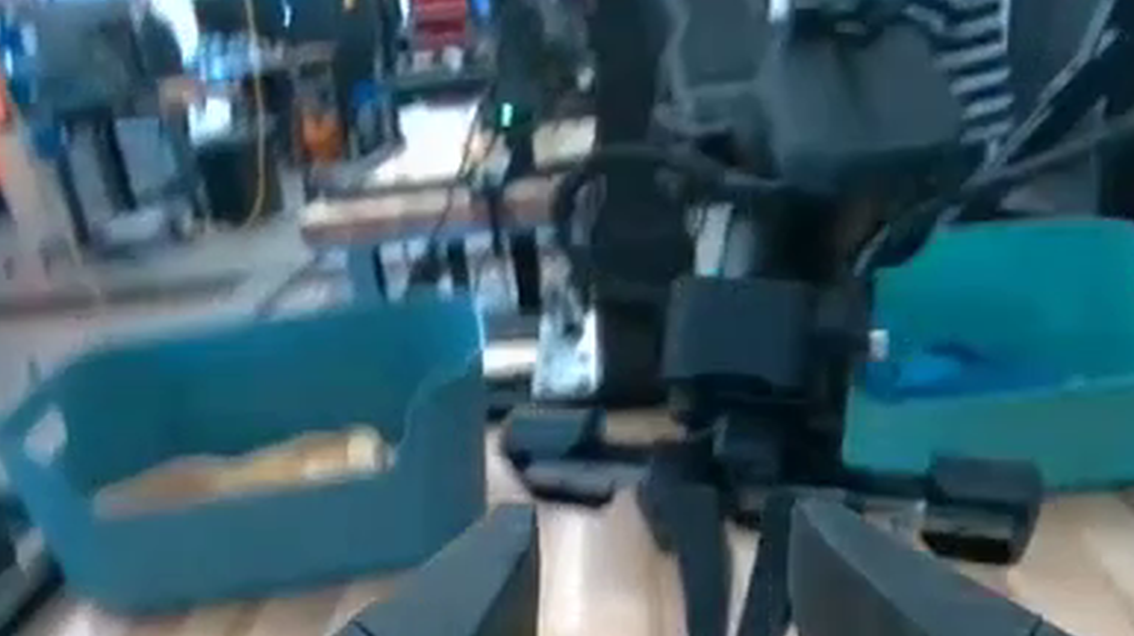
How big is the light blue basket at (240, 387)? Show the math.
Physical span ~ 24.7 cm
Edges: (26, 500), (484, 418)
Span in pixels = sqrt((484 - 26)**2 + (500 - 418)**2) = 465 px
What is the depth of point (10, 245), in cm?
475.6
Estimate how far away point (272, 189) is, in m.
5.073
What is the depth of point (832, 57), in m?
0.302
